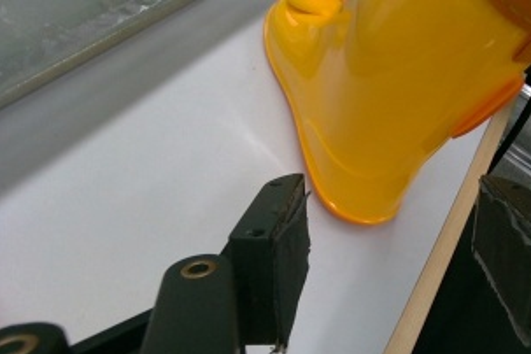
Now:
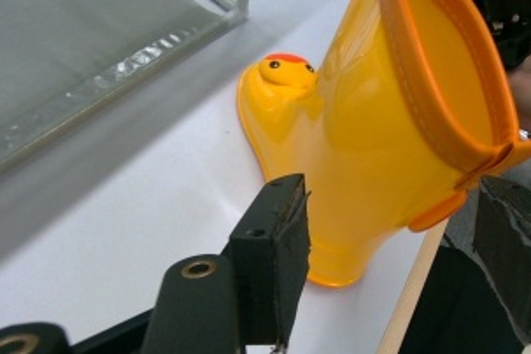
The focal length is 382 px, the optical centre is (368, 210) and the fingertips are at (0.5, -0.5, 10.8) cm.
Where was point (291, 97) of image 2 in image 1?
[319, 27]
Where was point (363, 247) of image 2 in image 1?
[400, 174]
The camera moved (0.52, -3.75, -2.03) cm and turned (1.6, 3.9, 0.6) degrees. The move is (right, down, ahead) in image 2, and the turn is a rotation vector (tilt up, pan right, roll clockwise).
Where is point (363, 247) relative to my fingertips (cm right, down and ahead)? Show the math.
In image 1: (400, 174)
Lens distortion: small
Without the rotation = (400, 174) rotated by (-1.6, -3.9, -0.6) degrees = (374, 185)
Parallax in y = 185 - 247 = -62 px
Pixels from centre = 185 - 210 = -25 px
Depth = (focal length * move down - pixels from centre * move ahead) / parallax = (382 * (-3.75) - (-25) * (-2.03)) / (-62) = (-1432.5 - 50.75) / (-62) = -1483.25 / (-62) = 23.9 cm
Right of the camera = (x - centre x) * depth / focal length = (363 - 368) * 23.9 / 382 = -0.3 cm
Down from the camera = (y - centre y) * depth / focal length = (247 - 210) * 23.9 / 382 = 2.3 cm
From the fingertips = (right, down, depth) - fingertips = (-0.3, 2.3, 23.9) - (0.5, -0.5, 10.8) = (-0.8, 2.8, 13.1) cm
Would the fingertips close on that exact spot? no
